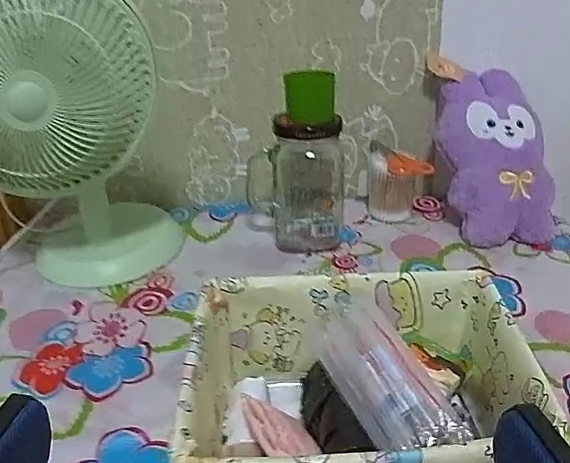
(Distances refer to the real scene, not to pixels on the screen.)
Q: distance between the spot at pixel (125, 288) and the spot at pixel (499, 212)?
approximately 41.0 centimeters
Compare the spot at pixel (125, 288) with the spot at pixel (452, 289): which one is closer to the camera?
the spot at pixel (452, 289)
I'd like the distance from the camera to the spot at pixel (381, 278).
approximately 35.4 centimeters
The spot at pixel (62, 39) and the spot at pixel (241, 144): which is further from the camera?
the spot at pixel (241, 144)
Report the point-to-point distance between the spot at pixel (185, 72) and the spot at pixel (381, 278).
approximately 39.7 centimeters
